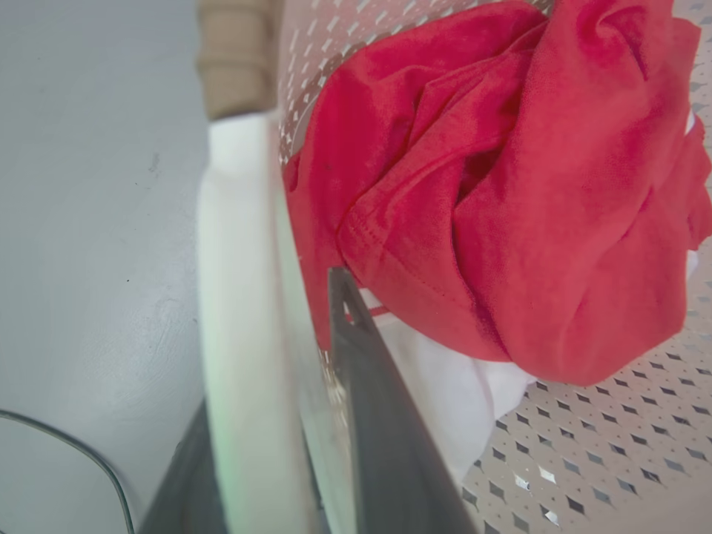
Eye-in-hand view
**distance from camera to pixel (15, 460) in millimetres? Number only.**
370

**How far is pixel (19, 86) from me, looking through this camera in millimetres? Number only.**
331

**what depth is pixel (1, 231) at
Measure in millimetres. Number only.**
342

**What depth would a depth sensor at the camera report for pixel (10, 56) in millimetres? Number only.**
326

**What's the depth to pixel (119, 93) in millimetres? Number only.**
357

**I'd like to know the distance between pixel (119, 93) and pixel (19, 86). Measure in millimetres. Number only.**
103

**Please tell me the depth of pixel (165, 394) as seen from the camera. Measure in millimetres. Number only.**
401

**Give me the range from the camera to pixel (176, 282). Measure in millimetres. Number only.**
391

